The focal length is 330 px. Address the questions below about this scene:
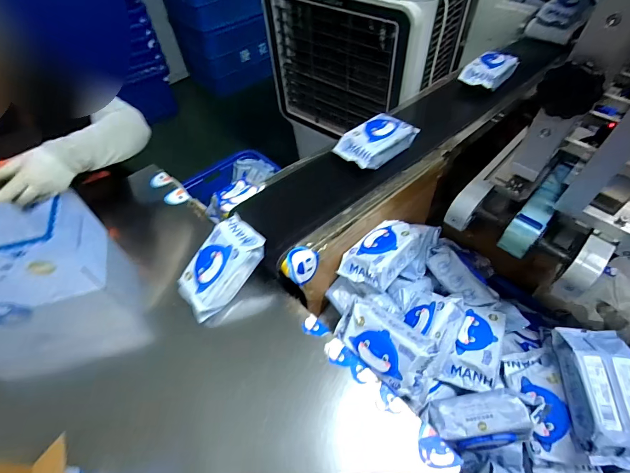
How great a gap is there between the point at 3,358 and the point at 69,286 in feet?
1.230

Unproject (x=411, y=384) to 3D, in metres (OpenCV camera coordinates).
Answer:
(0.182, 0.277, 0.622)

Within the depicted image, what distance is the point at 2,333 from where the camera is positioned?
82.1 centimetres

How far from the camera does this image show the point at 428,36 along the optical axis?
3.940 feet

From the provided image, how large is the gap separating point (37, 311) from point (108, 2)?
7.492ft

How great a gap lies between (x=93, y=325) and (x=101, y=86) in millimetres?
2152

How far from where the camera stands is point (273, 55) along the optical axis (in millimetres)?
1665

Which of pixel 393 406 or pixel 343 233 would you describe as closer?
pixel 393 406

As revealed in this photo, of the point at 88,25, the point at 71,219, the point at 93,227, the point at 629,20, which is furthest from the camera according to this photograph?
the point at 88,25

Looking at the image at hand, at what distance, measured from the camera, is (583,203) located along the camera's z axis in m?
0.602

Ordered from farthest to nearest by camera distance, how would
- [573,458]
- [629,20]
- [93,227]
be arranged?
1. [93,227]
2. [573,458]
3. [629,20]

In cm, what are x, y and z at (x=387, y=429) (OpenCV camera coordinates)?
(13.0, 34.3, 59.1)

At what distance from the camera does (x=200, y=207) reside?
986mm

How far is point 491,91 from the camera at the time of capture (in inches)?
49.13

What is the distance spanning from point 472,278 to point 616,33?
1.755 ft

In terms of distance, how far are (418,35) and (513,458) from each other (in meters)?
1.254

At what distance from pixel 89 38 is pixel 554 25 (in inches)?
105.48

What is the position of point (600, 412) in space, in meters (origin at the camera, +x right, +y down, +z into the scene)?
(0.493, 0.303, 0.572)

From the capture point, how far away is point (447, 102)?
4.746 ft

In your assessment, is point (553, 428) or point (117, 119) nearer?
point (553, 428)

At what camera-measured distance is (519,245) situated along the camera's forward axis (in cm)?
63.6

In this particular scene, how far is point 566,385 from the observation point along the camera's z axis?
642 mm
